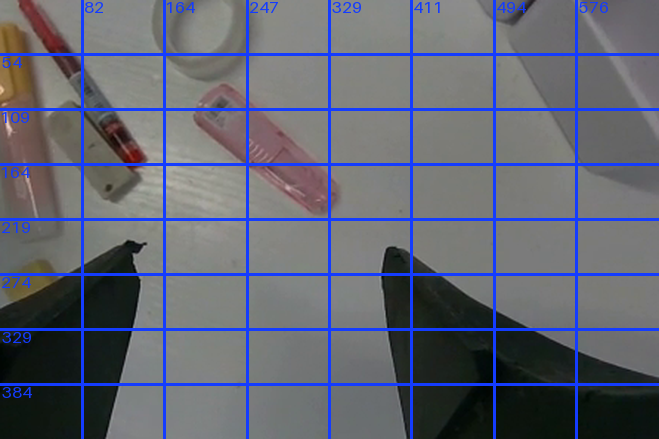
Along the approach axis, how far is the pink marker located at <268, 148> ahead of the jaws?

12.6 centimeters

